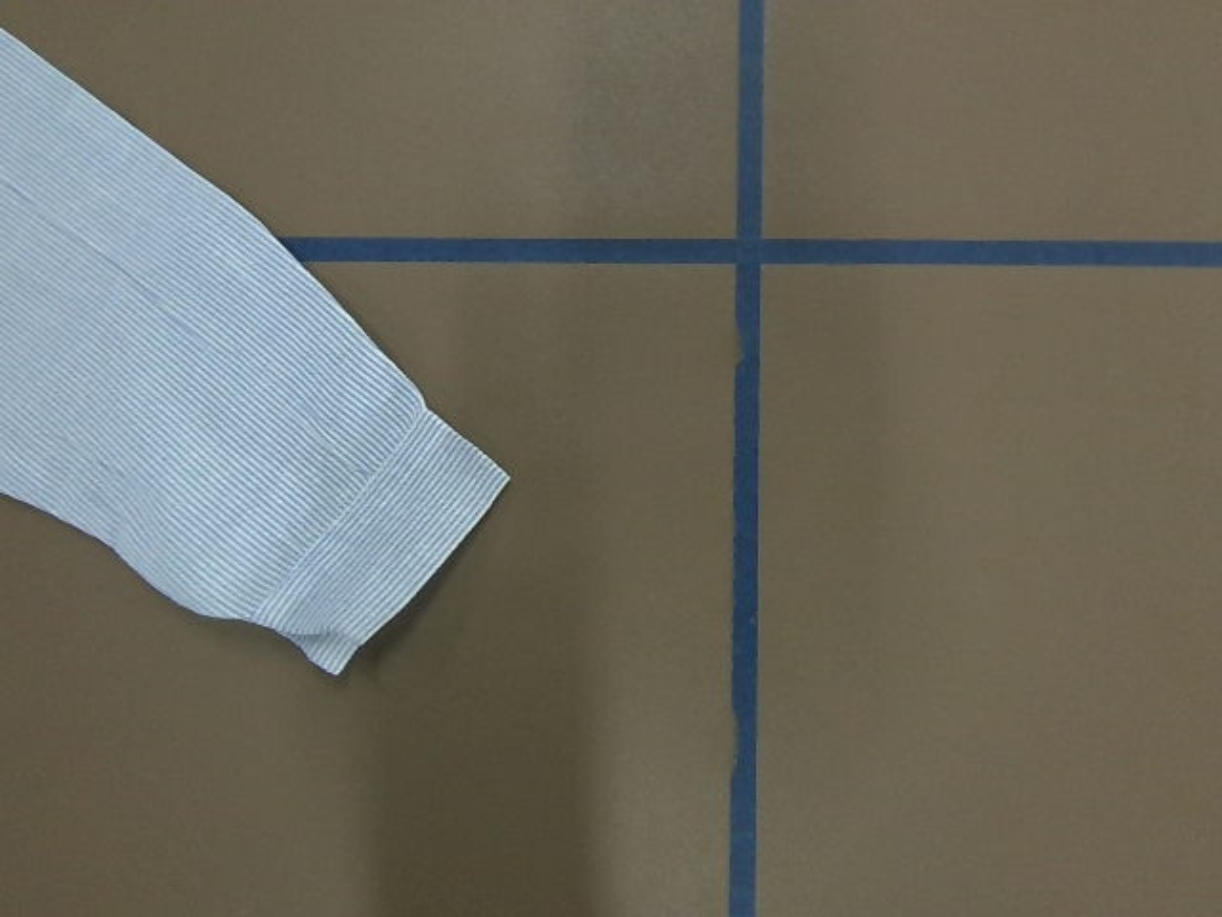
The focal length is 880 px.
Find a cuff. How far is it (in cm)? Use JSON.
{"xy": [426, 497], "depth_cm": 35.0}
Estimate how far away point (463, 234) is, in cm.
36.1
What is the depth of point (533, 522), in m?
0.35
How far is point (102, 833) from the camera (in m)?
0.35
